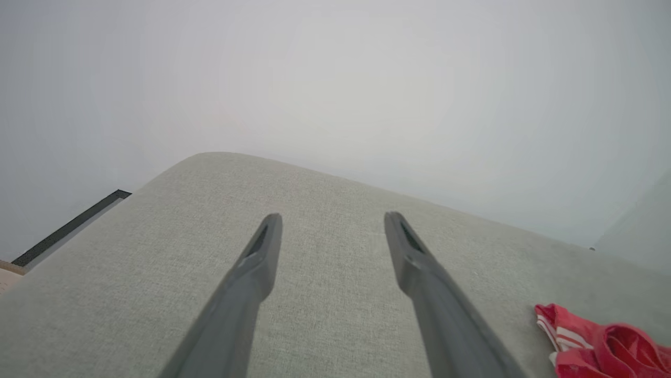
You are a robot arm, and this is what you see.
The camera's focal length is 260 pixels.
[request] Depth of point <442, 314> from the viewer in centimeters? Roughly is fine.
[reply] The camera is 6 cm from point <442, 314>.
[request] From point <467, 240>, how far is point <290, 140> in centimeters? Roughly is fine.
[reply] approx 42 cm
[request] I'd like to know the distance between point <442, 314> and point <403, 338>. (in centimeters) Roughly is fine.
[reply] Roughly 20 cm in a straight line.
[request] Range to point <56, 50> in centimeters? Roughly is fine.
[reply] Somewhere near 54 cm.
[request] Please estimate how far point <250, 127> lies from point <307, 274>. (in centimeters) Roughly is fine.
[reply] Around 43 cm, point to point.
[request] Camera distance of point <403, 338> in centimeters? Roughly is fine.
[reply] Roughly 23 cm from the viewpoint.
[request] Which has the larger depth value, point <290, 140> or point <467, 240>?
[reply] It would be point <290, 140>.
